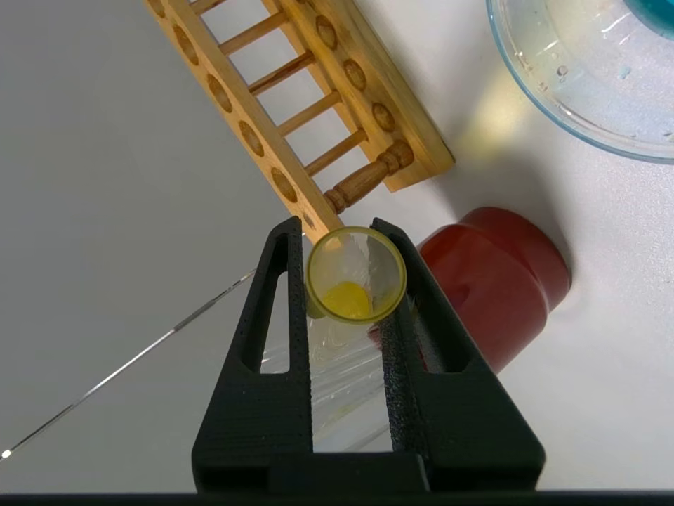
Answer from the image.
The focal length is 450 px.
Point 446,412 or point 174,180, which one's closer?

That would be point 446,412.

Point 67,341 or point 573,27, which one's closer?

That would be point 573,27.

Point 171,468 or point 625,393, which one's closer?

That would be point 625,393.

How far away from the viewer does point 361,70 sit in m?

Its depth is about 0.261 m.

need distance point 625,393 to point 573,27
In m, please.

Approximately 0.217 m.

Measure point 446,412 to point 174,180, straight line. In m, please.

Around 0.392 m, point to point.

